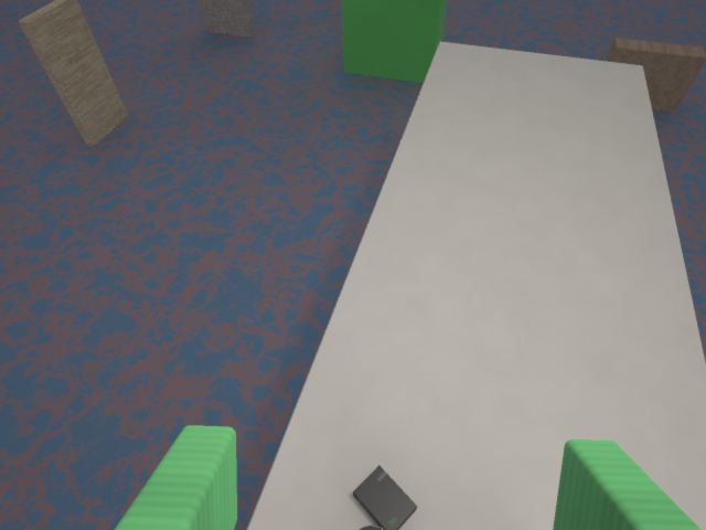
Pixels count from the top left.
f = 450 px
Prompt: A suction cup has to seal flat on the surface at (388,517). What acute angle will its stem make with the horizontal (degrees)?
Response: 90

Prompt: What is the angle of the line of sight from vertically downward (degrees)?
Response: 40

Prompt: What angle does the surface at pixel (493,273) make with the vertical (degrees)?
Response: 90

